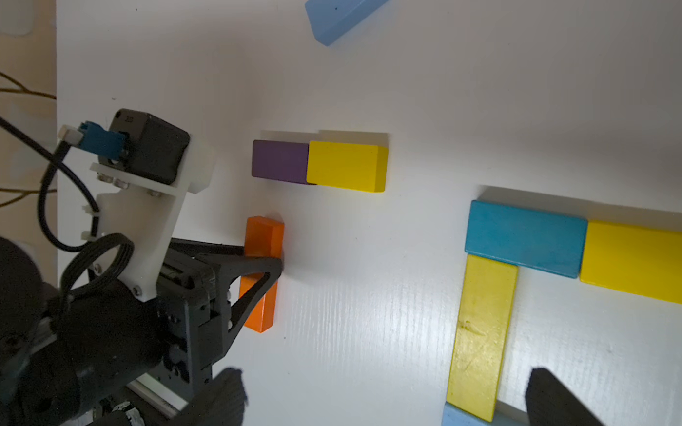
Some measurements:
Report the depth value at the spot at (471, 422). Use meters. 0.190 m
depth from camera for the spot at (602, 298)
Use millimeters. 159 mm
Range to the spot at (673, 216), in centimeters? 14.1 cm
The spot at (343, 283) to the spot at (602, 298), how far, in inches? 6.4 in
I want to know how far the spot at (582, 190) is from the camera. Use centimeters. 16.1 cm
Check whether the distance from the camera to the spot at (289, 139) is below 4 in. no
